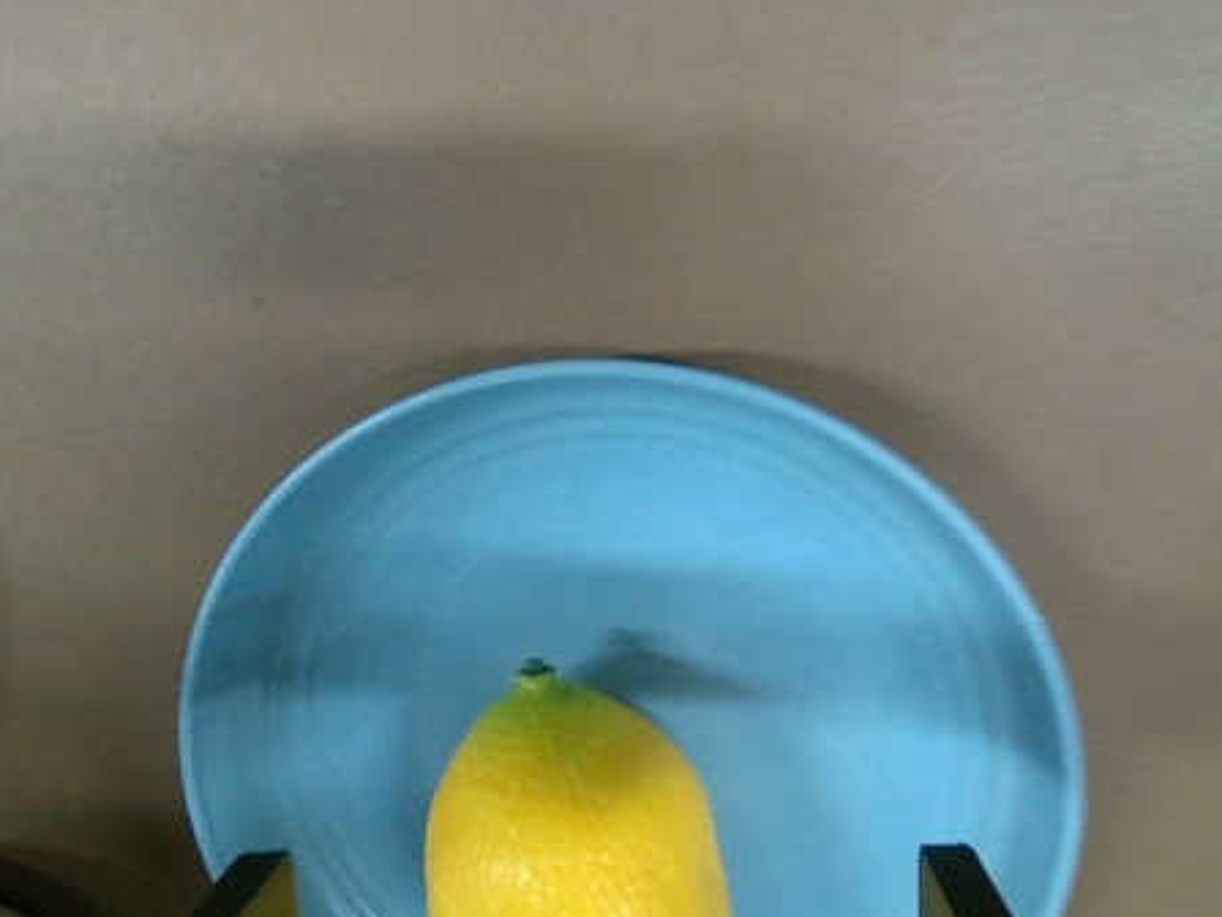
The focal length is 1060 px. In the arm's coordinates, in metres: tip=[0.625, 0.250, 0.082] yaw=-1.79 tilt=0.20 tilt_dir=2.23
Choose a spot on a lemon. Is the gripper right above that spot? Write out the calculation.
Lemon: pixel (574, 861)
Spot straight below the gripper: (671, 648)
Offset right in the image ≈ -0.012 m
Offset up in the image ≈ -0.020 m
Image right, in the arm's axes = (cos(yaw), sin(yaw)) = (cos(-1.79), sin(-1.79)) = (-0.217, -0.976)
Image up, in the arm's axes = (-sin(yaw), cos(yaw)) = (0.976, -0.217)
Move = offset right × image right + offset up × image up = -0.012 × (-0.217, -0.976) + (-0.020) × (0.976, -0.217) = (-0.017, 0.016) m
New position = tip + move = (0.625, 0.250) + (-0.017, 0.016) = (0.608, 0.266) m
Length of the move = √((-0.017)² + 0.016²) = 0.023 m
Lined up (within 0.02 m)? 0.023 ≥ 0.02, so no
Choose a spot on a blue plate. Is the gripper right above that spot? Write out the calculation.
Blue plate: pixel (664, 528)
Spot straight below the gripper: (671, 648)
Offset right in the image ≈ -0.001 m
Offset up in the image ≈ 0.028 m
Image right, in the arm's axes = (cos(yaw), sin(yaw)) = (cos(-1.79), sin(-1.79)) = (-0.217, -0.976)
Image up, in the arm's axes = (-sin(yaw), cos(yaw)) = (0.976, -0.217)
Move = offset right × image right + offset up × image up = -0.001 × (-0.217, -0.976) + 0.028 × (0.976, -0.217) = (0.028, -0.005) m
New position = tip + move = (0.625, 0.250) + (0.028, -0.005) = (0.653, 0.245) m
Length of the move = √(0.028² + (-0.005)²) = 0.028 m
Lined up (within 0.02 m)? 0.028 ≥ 0.02, so no
